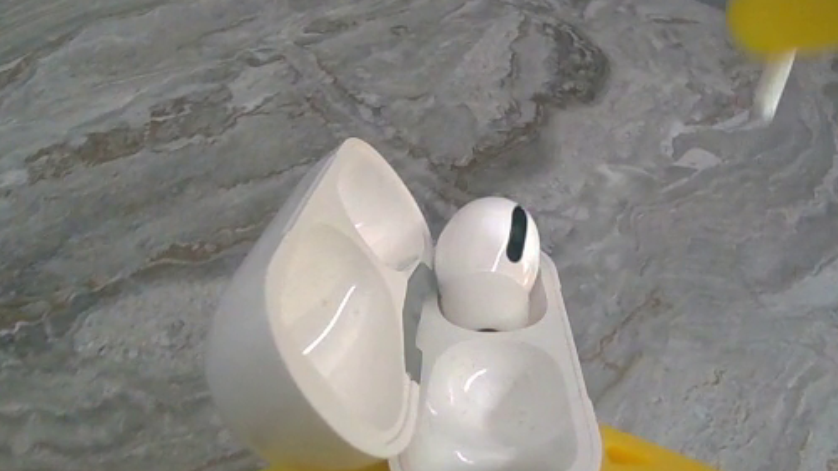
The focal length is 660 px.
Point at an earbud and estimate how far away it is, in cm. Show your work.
Location: (488, 255)
Edge pixels: (434, 260), (538, 266)
Apparent size = sqrt((538 - 434)^2 + (266 - 260)^2) = 104 px
Physical size ≈ 1.2 cm
Depth = focal length * physical size / apparent size = 660 * 1.2 / 104 = 7.6 cm
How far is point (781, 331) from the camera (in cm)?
35.2
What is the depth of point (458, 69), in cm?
46.7
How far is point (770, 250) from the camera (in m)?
0.392
